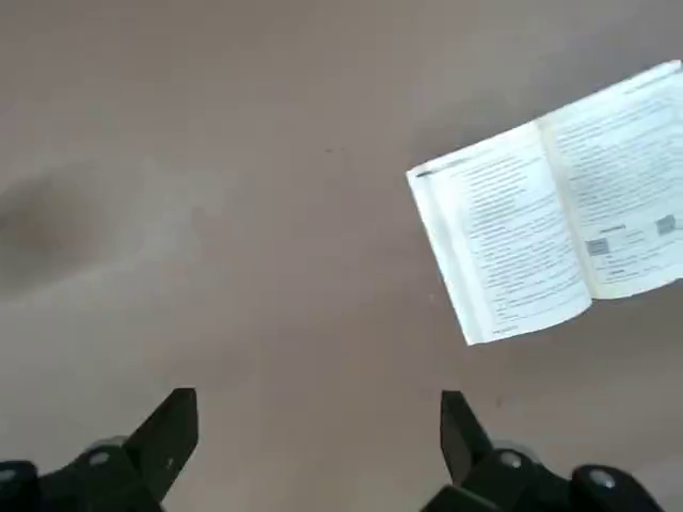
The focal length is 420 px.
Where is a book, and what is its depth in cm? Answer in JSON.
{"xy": [553, 216], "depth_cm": 48.9}
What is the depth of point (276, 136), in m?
0.48
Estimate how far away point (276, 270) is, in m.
0.51
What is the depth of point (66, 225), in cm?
49.3
